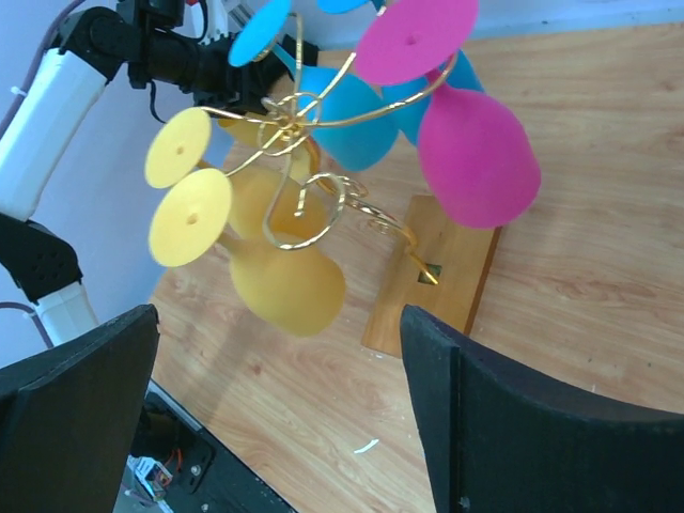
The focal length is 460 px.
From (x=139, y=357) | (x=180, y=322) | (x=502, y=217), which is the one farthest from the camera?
(x=180, y=322)

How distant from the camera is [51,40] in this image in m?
0.466

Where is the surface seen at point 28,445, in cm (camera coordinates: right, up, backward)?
(-5.3, -3.2, -7.2)

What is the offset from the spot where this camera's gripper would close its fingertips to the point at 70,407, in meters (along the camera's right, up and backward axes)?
(-0.033, -0.011, 0.062)

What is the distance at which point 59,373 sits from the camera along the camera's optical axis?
0.271 feet

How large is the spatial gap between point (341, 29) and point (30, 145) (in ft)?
2.048

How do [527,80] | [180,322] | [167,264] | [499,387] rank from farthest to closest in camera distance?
1. [180,322]
2. [527,80]
3. [167,264]
4. [499,387]

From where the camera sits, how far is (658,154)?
510mm

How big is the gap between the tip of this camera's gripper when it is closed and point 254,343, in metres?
0.566

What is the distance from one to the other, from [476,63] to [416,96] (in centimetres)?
47.2

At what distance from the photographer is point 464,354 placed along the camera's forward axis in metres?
0.101

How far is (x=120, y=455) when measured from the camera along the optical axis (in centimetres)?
11.2

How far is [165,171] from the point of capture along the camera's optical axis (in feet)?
1.170

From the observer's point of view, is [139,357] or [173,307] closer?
[139,357]

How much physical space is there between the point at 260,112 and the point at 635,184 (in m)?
0.462

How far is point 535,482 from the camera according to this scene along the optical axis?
0.068 m

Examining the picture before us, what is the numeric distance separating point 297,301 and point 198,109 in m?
0.177

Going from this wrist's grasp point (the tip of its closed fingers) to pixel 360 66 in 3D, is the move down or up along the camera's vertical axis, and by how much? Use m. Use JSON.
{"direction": "up", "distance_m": 0.134}

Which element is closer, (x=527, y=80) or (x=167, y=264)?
(x=167, y=264)

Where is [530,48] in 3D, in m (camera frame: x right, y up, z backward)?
(0.255, 0.284, -0.649)

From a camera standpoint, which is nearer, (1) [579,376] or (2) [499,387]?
(2) [499,387]

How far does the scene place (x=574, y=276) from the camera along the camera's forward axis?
1.652ft

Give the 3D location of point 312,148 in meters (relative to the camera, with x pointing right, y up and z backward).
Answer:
(-0.024, 0.085, -0.358)

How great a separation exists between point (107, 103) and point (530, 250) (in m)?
0.729

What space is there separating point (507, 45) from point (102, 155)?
0.693 m

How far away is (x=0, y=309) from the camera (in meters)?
0.728

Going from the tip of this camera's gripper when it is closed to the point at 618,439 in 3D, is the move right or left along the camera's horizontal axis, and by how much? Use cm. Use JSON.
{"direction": "right", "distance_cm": 5.0}
